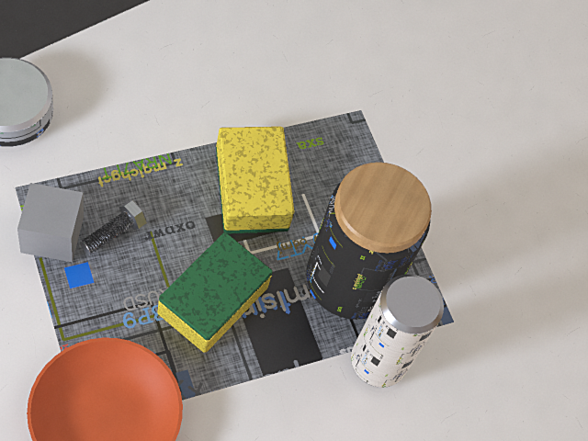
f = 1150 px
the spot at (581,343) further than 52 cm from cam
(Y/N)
Y
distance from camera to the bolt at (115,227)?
105.5 cm
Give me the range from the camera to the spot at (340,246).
96.3 cm
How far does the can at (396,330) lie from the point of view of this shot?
92.7 cm
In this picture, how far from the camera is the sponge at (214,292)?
102.0 cm
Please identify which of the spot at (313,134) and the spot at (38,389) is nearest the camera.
the spot at (38,389)
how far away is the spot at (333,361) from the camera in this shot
104.4 cm
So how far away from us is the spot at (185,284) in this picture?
102.0 cm
